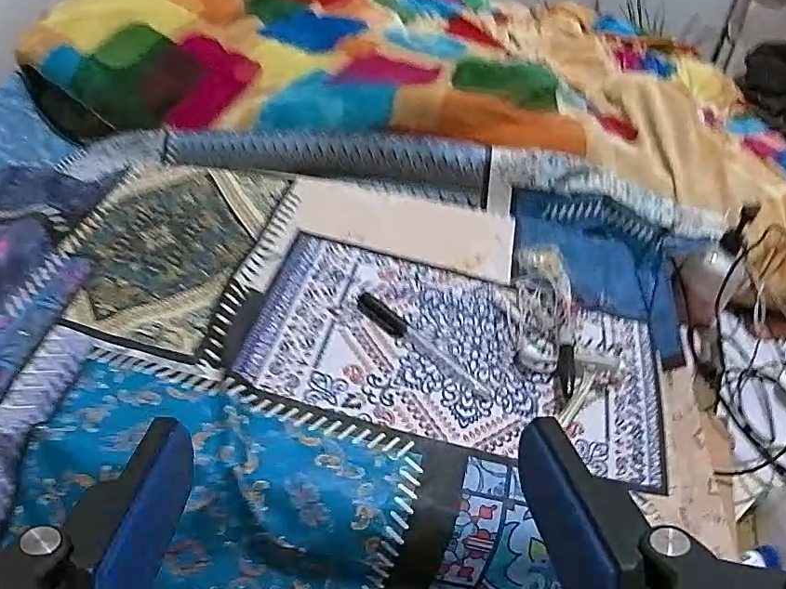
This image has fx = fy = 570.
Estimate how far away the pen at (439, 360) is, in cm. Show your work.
True span ≈ 12.6 cm
Edges: (358, 296), (490, 400)
Apparent span = sqrt((490 - 358)^2 + (400 - 296)^2) = 168 px
Distance from the camera = focal length * true span / apparent span = 570 * 12.6 / 168 = 42.8 cm
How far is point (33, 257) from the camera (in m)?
0.422
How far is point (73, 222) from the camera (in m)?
0.470
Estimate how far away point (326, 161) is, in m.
0.625
